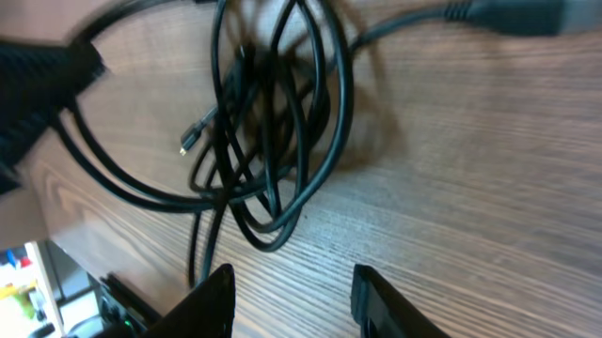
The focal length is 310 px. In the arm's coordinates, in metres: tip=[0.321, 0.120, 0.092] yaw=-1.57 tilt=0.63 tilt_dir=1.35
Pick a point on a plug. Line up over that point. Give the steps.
Plug: pixel (519, 18)
Where the gripper would land: (402, 186)
Offset right in the picture ≈ 0.041 m
Offset up in the picture ≈ 0.084 m
Picture right, in the arm's axes = (cos(yaw), sin(yaw)) = (cos(-1.57), sin(-1.57)) = (0.001, -1.000)
Picture up, in the arm's axes = (-sin(yaw), cos(yaw)) = (1.000, 0.001)
Move = offset right × picture right + offset up × picture up = 0.041 × (0.001, -1.000) + 0.084 × (1.000, 0.001) = (0.084, -0.041) m
Target = tip + move = (0.321, 0.120) + (0.084, -0.041) = (0.405, 0.079) m
Length of the move = √(0.084² + (-0.041)²) = 0.093 m
Already lined up (within 0.02 m)? 0.093 ≥ 0.02, so no
